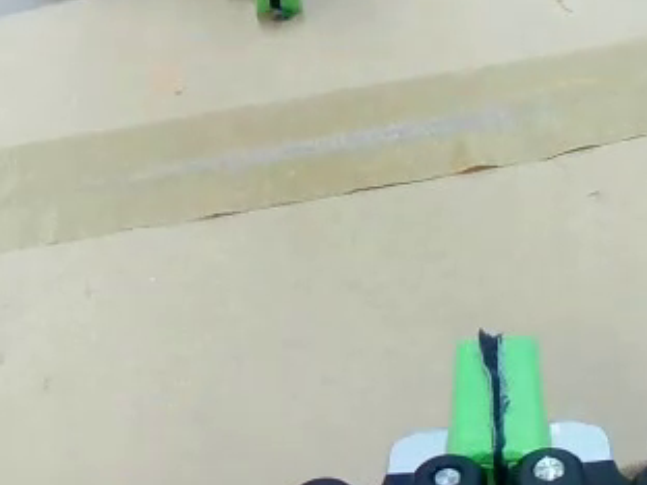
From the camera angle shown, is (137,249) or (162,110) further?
(162,110)

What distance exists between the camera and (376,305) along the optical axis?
0.583ft

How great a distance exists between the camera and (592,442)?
11.5 cm

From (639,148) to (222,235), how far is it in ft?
0.404

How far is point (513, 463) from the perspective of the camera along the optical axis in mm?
113

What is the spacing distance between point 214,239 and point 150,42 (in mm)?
115

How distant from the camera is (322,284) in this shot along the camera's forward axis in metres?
0.184

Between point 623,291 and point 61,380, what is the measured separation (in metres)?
0.137

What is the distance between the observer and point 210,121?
0.249m

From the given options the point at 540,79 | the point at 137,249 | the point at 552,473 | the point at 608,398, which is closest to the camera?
the point at 552,473

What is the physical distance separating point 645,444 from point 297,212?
0.116 metres

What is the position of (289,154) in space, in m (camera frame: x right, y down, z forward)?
(-0.011, -0.027, 0.233)

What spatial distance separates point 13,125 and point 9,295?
9.3 centimetres

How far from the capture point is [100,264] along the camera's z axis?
204 mm

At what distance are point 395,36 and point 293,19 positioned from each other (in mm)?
43

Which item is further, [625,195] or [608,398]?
[625,195]

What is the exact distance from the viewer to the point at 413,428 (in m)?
0.156

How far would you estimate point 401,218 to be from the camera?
0.686 feet

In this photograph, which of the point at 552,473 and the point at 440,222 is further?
the point at 440,222

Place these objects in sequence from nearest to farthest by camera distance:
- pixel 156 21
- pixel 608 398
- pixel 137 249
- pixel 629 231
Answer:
pixel 608 398
pixel 629 231
pixel 137 249
pixel 156 21

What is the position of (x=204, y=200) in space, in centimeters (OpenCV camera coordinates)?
(-3.6, -1.2, 22.6)

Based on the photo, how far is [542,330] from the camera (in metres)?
0.166

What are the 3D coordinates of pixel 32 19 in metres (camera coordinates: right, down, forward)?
(-0.136, -0.097, 0.316)
